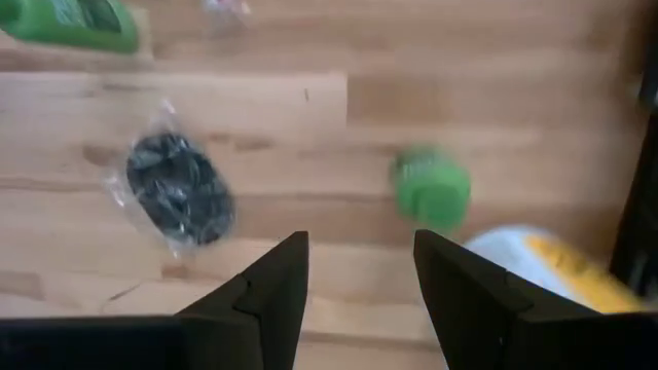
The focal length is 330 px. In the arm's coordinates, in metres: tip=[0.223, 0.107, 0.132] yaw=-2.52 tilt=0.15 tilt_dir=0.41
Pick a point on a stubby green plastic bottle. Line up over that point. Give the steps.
Stubby green plastic bottle: at (430, 189)
Spot straight below the gripper: (379, 148)
Gap right in the picture ≈ 0.026 m
Gap up in the picture ≈ 0.001 m
Picture right, in the arm's axes = (cos(yaw), sin(yaw)) = (cos(-2.52), sin(-2.52)) = (-0.813, -0.582)
Picture up, in the arm's axes = (-sin(yaw), cos(yaw)) = (0.582, -0.813)
Move = gap right * picture right + gap up * picture up = 0.026 * (-0.813, -0.582) + 0.001 * (0.582, -0.813) = (-0.021, -0.016) m
New position = tip + move = (0.223, 0.107) + (-0.021, -0.016) = (0.202, 0.091) m
Length of the move = sqrt((-0.021)^2 + (-0.016)^2) = 0.026 m
Lined up to begin with (within 0.02 m)? 0.026 >= 0.02, so no
